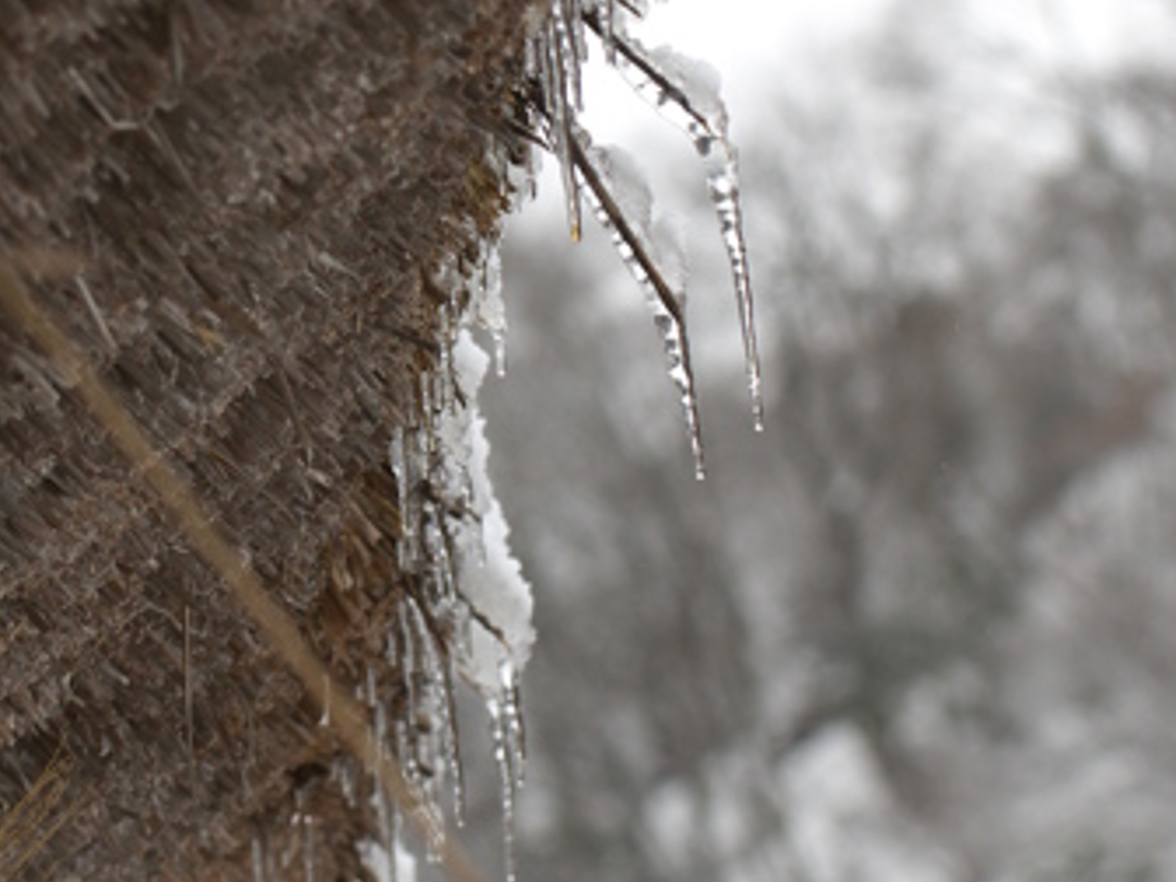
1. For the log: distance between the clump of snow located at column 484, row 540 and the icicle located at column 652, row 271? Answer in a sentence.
A string stretched from the clump of snow located at column 484, row 540 to the icicle located at column 652, row 271 would measure 29.5 cm.
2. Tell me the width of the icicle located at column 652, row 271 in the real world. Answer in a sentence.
A gripper closing on the icicle located at column 652, row 271 needs an opening of about 2.3 cm.
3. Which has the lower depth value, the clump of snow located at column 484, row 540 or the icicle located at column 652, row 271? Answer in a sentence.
Between the clump of snow located at column 484, row 540 and the icicle located at column 652, row 271, the one closer to the camera is the icicle.
